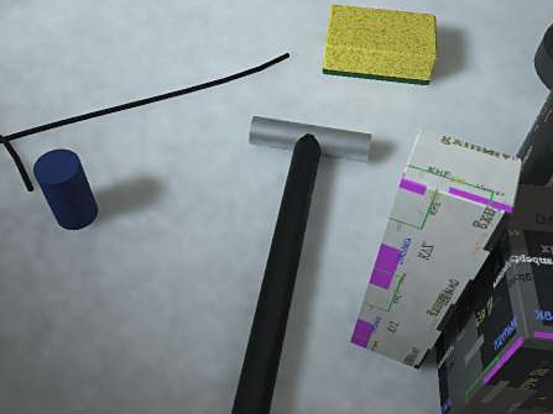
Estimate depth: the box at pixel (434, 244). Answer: 30.1 cm.
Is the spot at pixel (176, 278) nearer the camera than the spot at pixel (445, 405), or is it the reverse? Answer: The spot at pixel (445, 405).
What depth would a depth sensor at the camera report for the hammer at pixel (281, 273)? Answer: 43.5 cm.
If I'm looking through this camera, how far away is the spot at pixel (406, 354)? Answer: 41.0 cm.
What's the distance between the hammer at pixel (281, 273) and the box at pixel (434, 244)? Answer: 15.9 cm.
